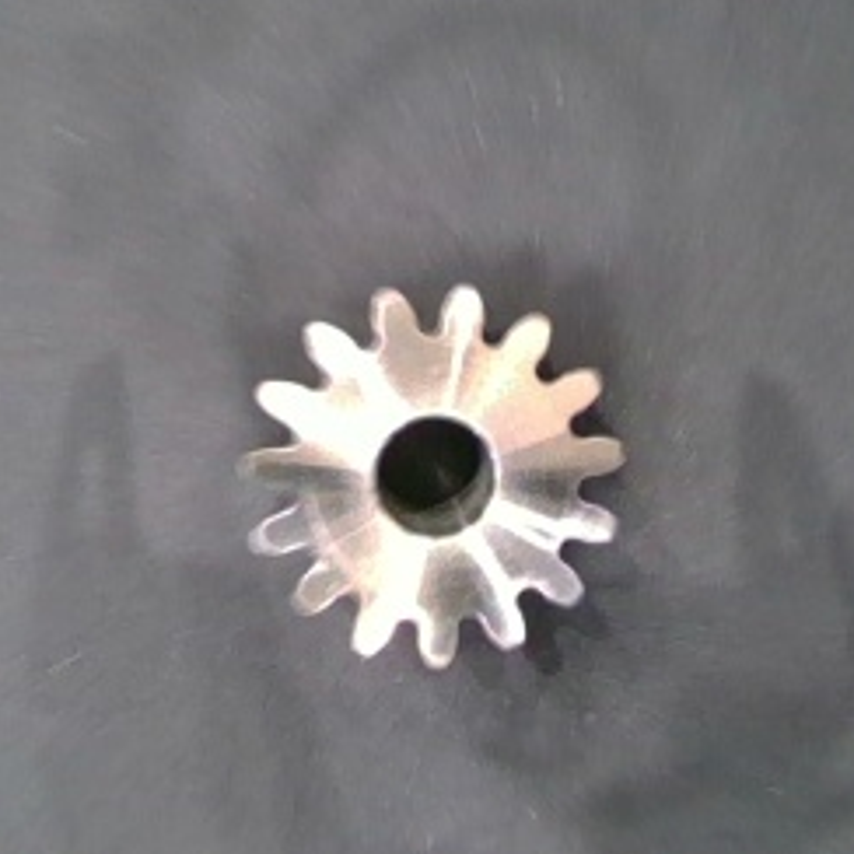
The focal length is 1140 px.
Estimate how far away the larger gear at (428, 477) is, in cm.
14.9
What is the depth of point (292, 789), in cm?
18.5
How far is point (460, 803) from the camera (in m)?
0.184
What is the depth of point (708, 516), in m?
0.179
